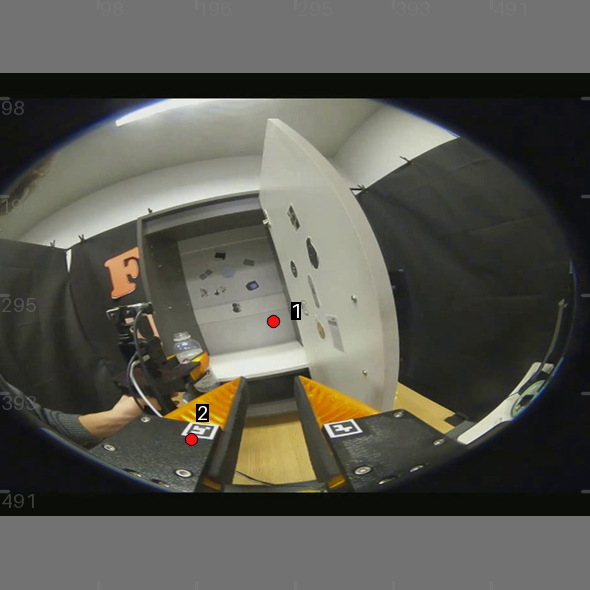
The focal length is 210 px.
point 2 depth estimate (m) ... 0.054
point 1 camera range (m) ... 0.852
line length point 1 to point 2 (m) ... 0.803
